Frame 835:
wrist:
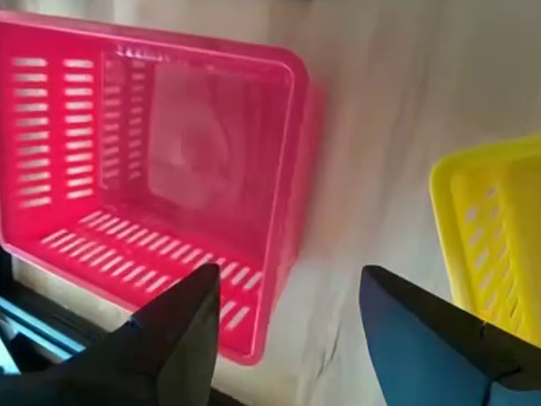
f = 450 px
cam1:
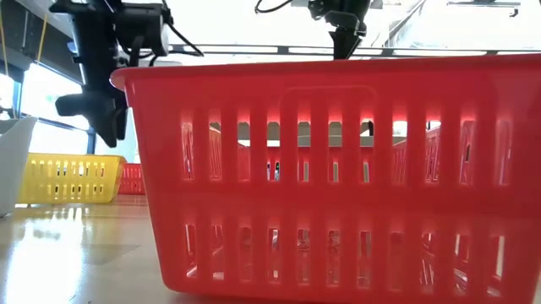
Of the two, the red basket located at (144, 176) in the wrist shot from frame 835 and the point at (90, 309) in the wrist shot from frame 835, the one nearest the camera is the red basket located at (144, 176) in the wrist shot from frame 835.
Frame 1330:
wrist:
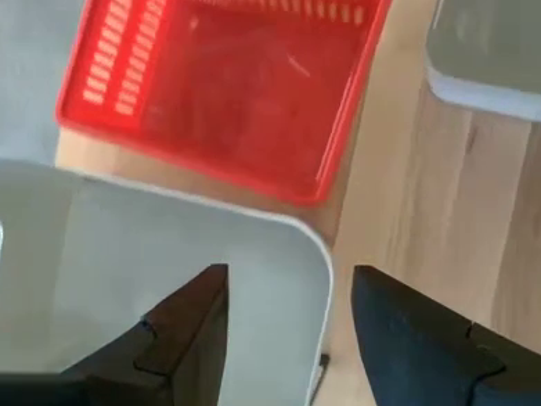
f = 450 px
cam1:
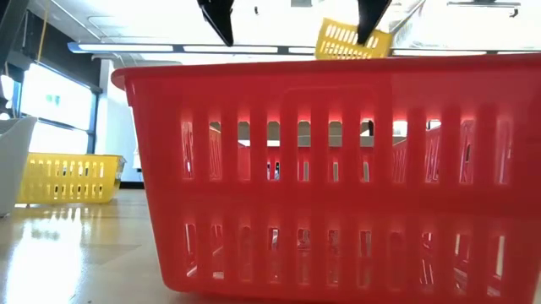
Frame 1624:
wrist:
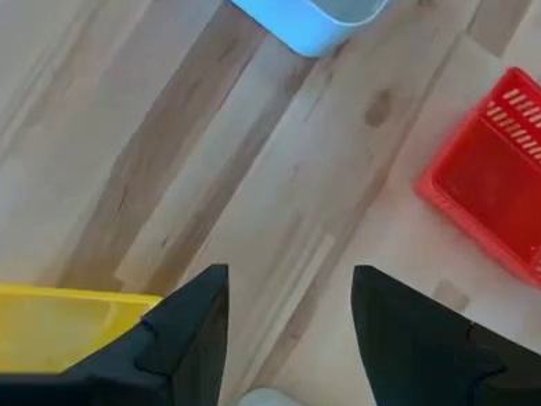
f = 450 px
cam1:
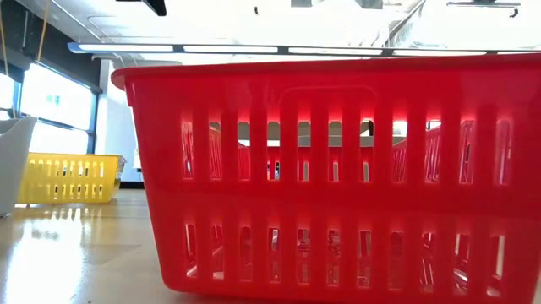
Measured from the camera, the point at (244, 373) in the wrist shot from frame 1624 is 345 mm away.
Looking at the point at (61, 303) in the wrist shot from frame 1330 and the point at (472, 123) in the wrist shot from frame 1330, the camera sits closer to the point at (61, 303) in the wrist shot from frame 1330.
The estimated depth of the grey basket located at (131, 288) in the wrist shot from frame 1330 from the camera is 284 mm.
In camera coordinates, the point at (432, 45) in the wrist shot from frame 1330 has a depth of 346 mm.
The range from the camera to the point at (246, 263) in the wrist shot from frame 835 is 221 mm.
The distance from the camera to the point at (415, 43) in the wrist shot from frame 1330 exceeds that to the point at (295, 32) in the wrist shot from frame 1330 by 118 mm.
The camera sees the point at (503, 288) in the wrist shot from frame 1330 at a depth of 359 mm.
